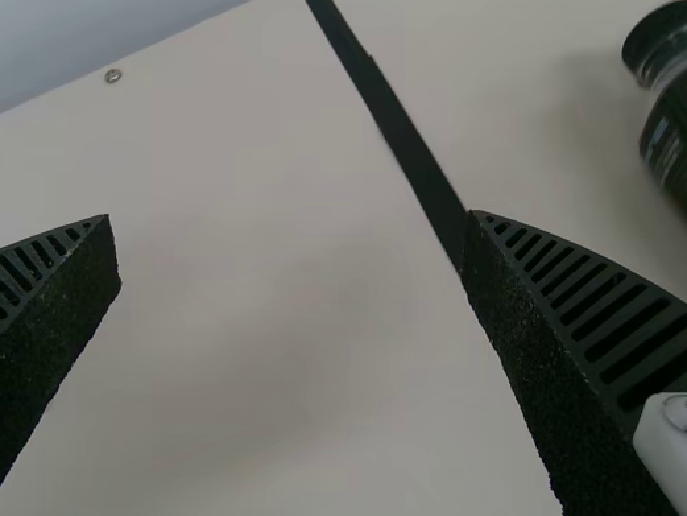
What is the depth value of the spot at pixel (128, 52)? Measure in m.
About 0.440 metres
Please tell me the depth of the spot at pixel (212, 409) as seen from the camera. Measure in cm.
About 25.3 centimetres
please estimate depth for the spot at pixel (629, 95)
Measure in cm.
About 28.2 centimetres
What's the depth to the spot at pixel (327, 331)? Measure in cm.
About 25.8 centimetres
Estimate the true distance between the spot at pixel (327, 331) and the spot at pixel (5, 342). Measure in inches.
About 7.3 inches
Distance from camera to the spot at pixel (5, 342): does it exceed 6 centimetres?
Yes
